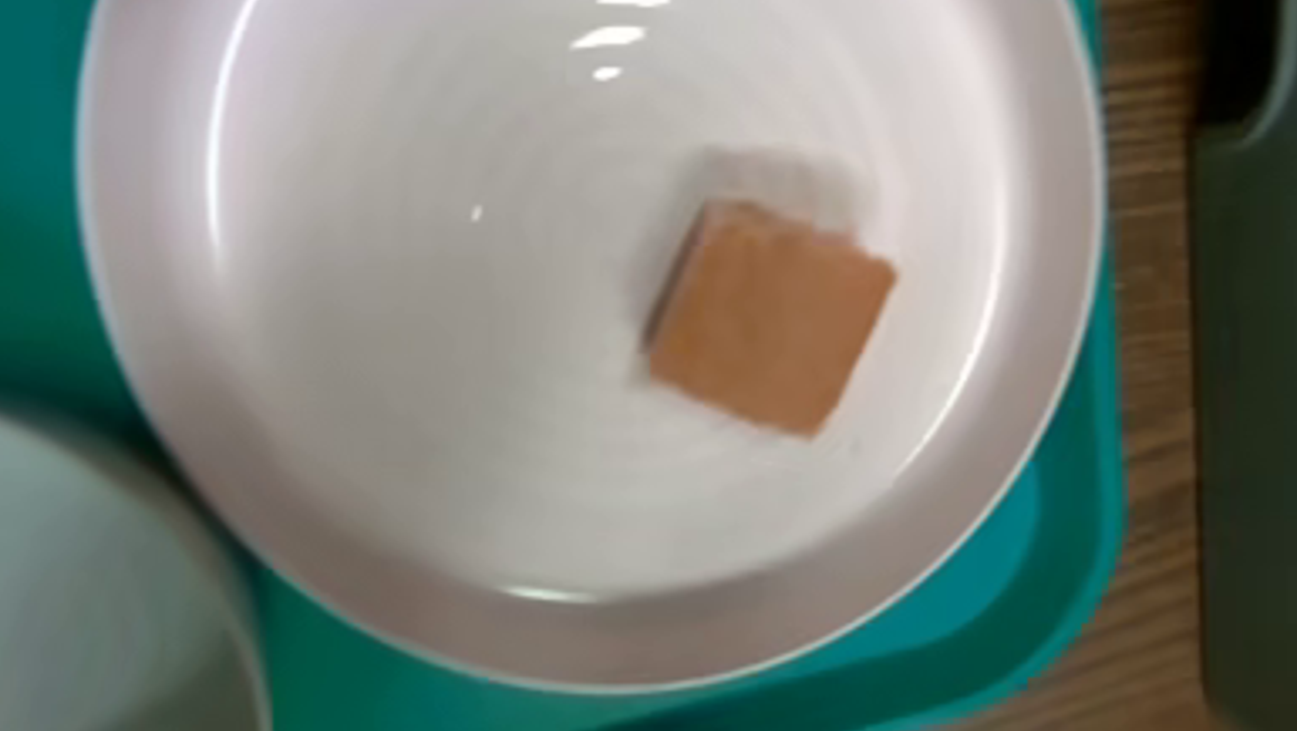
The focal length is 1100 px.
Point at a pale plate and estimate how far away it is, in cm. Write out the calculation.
Pixel: (426, 112)
Edges: (106, 306), (1086, 306)
Size in the image = 1086 - 106 = 980 px
Actual size ≈ 18.3 cm
Distance from the camera = focal length × actual size / size in the image = 1100 × 18.3 / 980 = 20.5 cm
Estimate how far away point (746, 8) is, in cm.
20.8
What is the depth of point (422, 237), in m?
0.210
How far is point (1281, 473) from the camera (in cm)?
24.2
